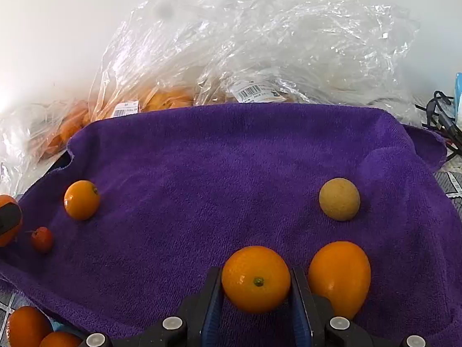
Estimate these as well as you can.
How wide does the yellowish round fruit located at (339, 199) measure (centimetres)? About 2.6 centimetres
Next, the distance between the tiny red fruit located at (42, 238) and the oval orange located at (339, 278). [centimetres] About 22.4 centimetres
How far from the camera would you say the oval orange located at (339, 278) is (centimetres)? About 10.7 centimetres
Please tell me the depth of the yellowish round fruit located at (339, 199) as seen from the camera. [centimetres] About 14.9 centimetres
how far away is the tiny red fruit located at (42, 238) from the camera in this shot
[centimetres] About 16.0 centimetres
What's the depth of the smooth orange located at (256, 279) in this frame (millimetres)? About 99 millimetres
